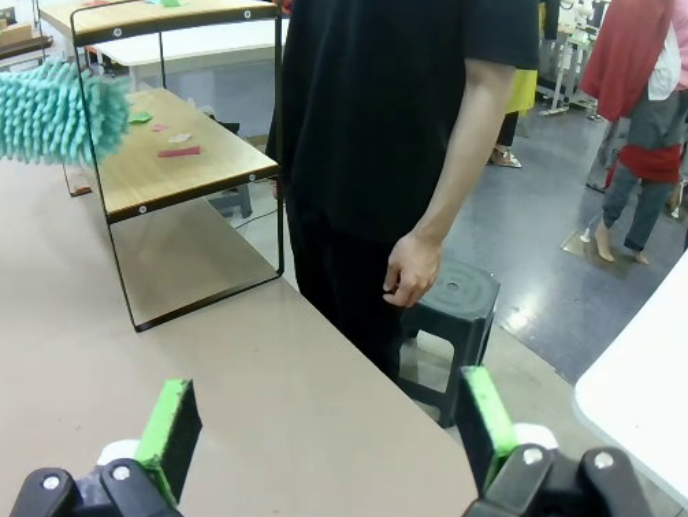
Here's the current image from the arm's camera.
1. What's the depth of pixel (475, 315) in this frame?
128 centimeters
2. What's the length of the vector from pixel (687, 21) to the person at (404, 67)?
186 centimeters
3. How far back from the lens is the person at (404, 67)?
60 centimeters
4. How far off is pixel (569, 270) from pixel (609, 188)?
45 centimeters
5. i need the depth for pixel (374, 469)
43 centimeters
